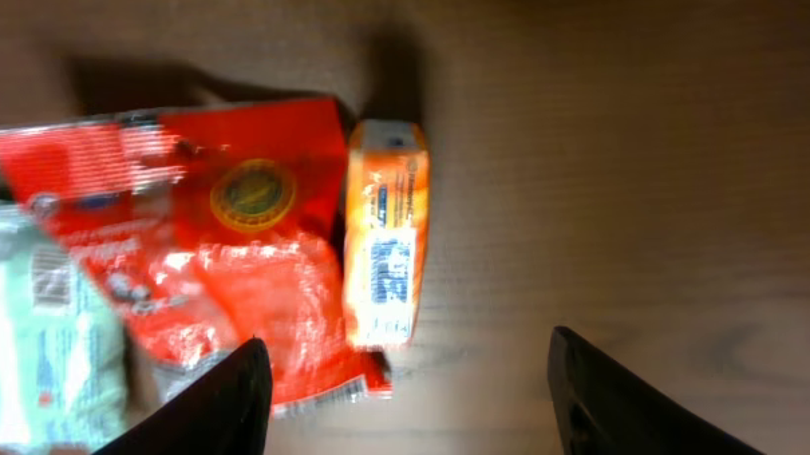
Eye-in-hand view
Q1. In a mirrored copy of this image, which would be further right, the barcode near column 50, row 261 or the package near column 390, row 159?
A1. the barcode

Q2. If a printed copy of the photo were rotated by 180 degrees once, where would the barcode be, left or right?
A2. right

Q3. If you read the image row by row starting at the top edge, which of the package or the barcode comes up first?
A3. the package

